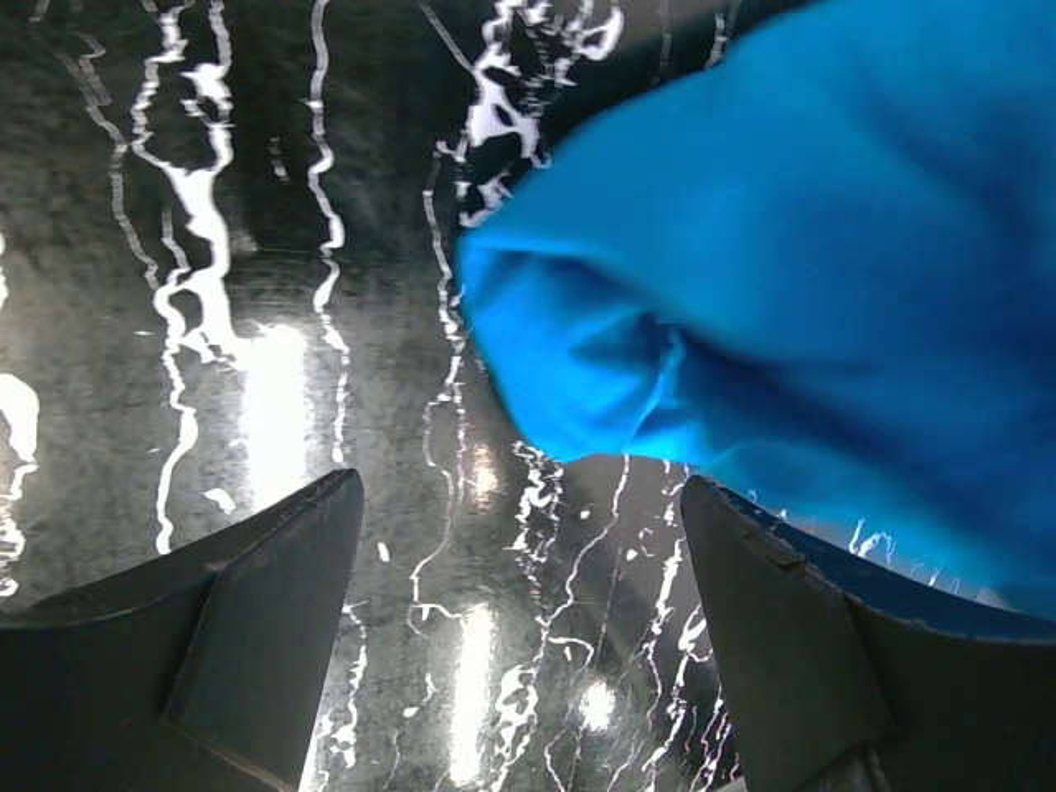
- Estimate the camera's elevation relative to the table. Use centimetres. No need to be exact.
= 22
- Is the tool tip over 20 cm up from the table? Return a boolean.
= false
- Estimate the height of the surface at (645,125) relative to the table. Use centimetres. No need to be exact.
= 6
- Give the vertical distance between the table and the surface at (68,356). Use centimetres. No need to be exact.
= 0
